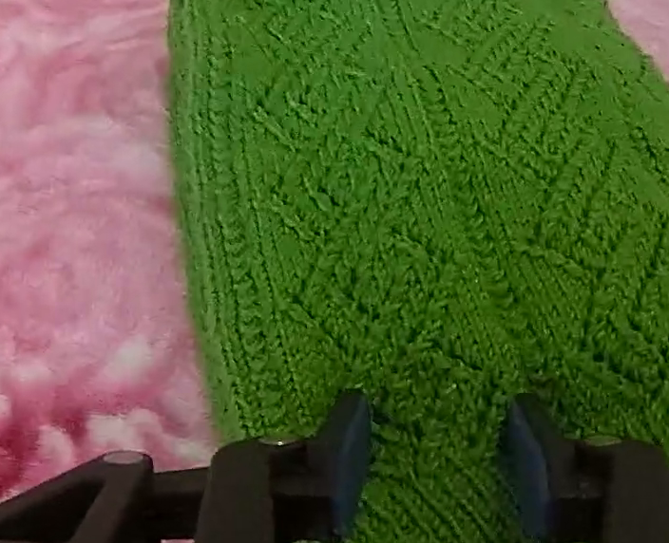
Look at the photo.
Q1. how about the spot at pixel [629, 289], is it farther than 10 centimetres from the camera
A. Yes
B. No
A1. A.

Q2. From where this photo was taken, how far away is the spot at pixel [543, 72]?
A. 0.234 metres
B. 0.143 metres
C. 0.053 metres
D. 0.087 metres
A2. A.

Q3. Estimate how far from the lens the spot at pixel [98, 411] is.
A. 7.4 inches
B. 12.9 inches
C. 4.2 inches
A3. A.

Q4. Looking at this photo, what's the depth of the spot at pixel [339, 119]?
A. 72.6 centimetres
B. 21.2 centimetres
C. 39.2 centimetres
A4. B.

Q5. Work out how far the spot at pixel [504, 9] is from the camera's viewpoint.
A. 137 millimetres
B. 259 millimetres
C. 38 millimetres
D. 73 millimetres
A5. B.

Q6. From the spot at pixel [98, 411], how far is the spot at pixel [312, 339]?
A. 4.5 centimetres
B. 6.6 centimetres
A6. B.

